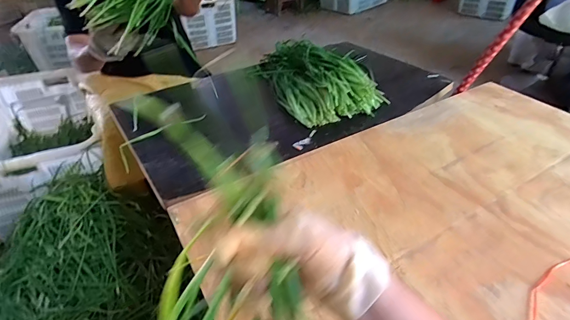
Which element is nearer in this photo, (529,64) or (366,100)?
(366,100)

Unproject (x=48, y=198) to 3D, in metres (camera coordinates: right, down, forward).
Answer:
(-0.693, 0.113, 1.019)

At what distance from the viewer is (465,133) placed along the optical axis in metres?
0.83

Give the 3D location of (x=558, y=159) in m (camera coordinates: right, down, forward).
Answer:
(0.583, -0.002, 0.740)

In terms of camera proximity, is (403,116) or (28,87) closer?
(403,116)

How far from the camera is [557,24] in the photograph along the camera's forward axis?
5.647ft

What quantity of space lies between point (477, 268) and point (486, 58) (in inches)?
22.63

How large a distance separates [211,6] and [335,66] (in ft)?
6.91

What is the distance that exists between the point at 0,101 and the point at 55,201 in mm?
840

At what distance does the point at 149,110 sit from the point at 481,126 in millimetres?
855

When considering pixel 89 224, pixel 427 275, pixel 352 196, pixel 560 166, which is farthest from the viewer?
pixel 89 224

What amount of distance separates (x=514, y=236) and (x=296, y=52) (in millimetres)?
801

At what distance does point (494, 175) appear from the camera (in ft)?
2.29

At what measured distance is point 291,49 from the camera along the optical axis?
3.690 ft

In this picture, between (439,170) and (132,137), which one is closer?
(439,170)

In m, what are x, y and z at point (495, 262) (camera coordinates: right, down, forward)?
(0.322, 0.156, 0.531)

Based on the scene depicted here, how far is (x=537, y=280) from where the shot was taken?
1.654 ft

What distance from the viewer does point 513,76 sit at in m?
2.37

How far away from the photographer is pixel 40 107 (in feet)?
5.29

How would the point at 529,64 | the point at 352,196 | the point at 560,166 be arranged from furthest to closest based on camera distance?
the point at 529,64, the point at 560,166, the point at 352,196

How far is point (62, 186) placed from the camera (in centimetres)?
106.1

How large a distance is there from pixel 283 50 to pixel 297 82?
226 millimetres

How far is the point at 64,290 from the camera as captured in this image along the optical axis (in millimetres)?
922
